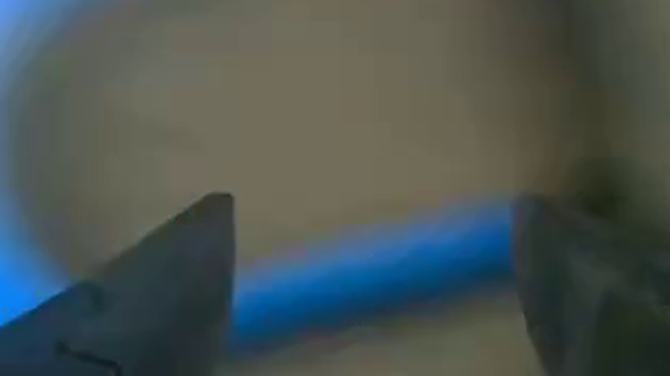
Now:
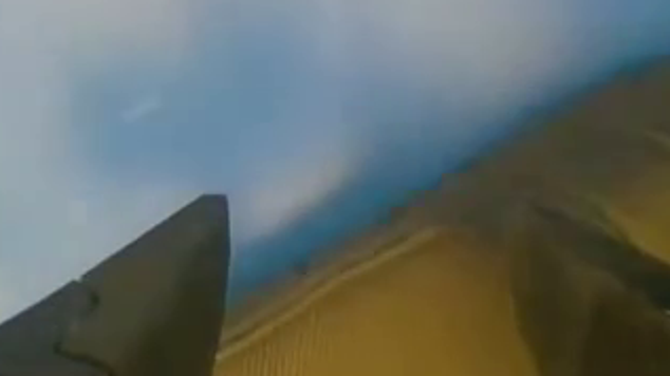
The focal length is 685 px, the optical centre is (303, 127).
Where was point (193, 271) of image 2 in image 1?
on the gripper
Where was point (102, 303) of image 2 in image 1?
on the gripper
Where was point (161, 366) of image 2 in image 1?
on the gripper
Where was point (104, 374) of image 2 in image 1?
on the gripper
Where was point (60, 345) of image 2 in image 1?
on the gripper
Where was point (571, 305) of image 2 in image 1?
on the gripper
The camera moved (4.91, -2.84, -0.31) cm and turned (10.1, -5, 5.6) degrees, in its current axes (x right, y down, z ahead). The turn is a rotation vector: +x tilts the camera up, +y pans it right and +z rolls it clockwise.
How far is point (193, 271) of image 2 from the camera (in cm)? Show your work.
Same point in image 1: it moves with the camera, so can't triangulate
Estimated depth ~ 8.2 cm
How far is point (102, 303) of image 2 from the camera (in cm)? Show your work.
Same point in image 1: it moves with the camera, so can't triangulate
Estimated depth ~ 7.1 cm
